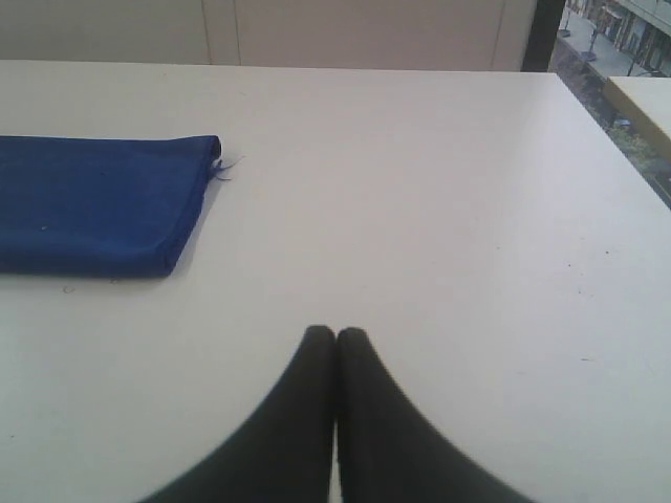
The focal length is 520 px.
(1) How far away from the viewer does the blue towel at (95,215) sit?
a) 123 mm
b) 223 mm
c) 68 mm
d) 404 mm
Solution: d) 404 mm
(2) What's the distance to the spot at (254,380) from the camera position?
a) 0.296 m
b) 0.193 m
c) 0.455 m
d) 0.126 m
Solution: a) 0.296 m
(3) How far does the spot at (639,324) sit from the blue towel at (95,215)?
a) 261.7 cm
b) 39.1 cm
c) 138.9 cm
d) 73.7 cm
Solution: b) 39.1 cm
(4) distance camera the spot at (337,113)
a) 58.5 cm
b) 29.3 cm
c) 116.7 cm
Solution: a) 58.5 cm
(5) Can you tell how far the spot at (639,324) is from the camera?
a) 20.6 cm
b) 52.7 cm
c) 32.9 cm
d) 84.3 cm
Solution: c) 32.9 cm
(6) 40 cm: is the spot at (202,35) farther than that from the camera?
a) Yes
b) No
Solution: a) Yes
